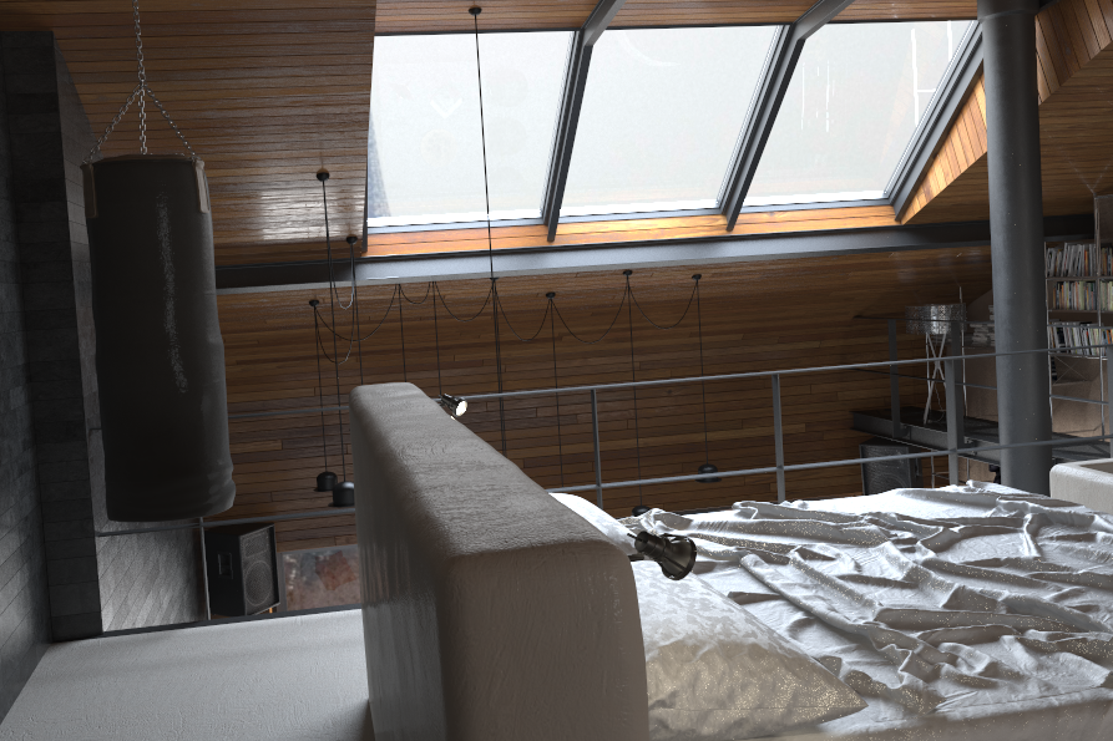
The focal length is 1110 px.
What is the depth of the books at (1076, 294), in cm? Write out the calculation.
Edge pixels: (1051, 295), (1095, 295)
True size ≈ 33.4 cm
Apparent size = 1095 - 1051 = 44 px
Distance from the camera = focal length × true size / apparent size = 1110 × 33.4 / 44 = 842.6 cm
